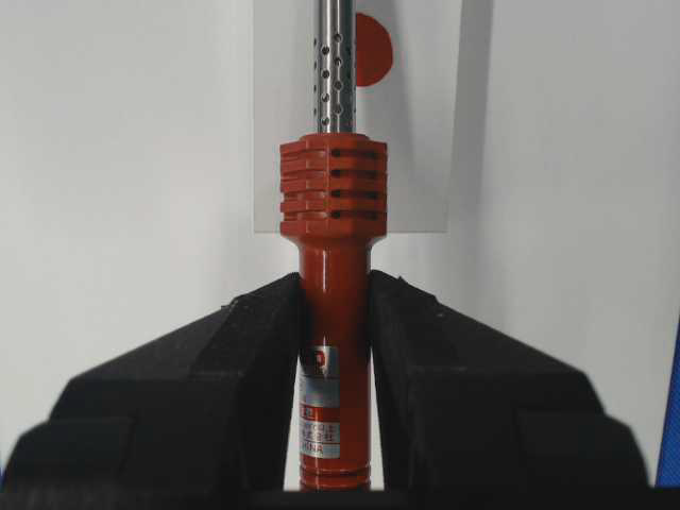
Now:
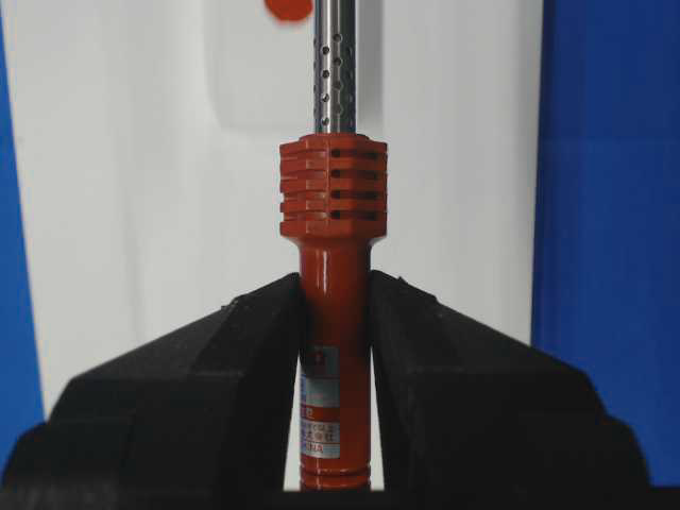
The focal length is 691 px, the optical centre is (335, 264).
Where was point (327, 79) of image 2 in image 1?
moved
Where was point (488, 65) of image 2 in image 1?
[631, 132]
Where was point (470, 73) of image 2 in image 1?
[604, 144]
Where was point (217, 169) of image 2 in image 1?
[246, 275]
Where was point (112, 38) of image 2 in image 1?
[101, 97]
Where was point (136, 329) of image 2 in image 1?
hidden
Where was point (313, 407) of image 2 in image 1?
moved
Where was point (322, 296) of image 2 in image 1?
moved
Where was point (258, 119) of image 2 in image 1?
hidden
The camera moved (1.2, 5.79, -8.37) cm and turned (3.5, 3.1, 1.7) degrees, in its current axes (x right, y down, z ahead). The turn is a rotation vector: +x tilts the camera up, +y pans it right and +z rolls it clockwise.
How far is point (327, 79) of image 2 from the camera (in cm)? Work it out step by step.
Same point in image 1: it moved, so can't triangulate
Estimated depth ≈ 15.4 cm
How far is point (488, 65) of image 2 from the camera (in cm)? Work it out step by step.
Same point in image 1: (631, 132)
Lens distortion: small
Corrected for the turn = (631, 132) rotated by (-3.5, -3.1, -1.7) degrees = (582, 170)
Parallax in y = 170 - 65 = 105 px
Pixels from centre = 170 - 264 = -94 px
Depth = (focal length × move down - pixels from centre × move ahead) / parallax = (691 × 5.79 - (-94) × (-8.37)) / 105 = (4000.89 - 786.78) / 105 = 3214.11 / 105 = 30.6 cm
